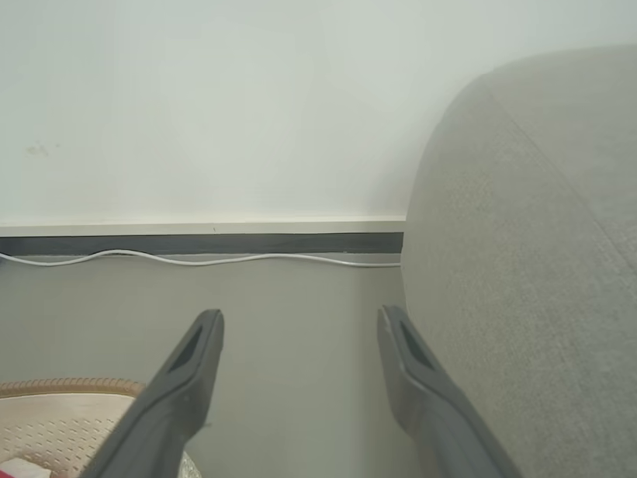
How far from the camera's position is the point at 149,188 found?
2.149ft

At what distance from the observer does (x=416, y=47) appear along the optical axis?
512 mm

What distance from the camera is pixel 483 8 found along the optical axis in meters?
0.483

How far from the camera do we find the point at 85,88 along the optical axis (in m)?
0.549

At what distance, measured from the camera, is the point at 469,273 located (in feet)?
0.865

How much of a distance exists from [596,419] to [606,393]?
0.035ft

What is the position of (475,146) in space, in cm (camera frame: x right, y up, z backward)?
(12.1, 7.2, -31.5)

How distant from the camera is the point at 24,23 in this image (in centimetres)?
49.7

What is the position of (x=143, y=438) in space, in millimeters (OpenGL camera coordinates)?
(-32, -36, -63)

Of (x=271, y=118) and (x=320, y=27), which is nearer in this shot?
(x=320, y=27)

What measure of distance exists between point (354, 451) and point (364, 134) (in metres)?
0.434

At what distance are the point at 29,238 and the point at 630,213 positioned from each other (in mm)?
902

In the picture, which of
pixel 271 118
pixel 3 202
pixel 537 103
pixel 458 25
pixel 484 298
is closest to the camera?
pixel 484 298

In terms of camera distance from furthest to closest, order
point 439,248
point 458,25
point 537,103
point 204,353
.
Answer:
point 458,25, point 439,248, point 537,103, point 204,353

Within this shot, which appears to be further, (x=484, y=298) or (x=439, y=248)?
(x=439, y=248)

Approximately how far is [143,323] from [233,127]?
342mm

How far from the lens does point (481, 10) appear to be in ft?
1.587

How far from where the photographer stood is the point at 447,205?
1.096 ft

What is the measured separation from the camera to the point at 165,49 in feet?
1.701

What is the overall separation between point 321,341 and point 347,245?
0.214 meters

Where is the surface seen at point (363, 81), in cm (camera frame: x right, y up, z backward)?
(5.8, 20.9, -54.1)

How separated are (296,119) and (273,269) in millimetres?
261

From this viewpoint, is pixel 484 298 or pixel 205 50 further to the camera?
pixel 205 50
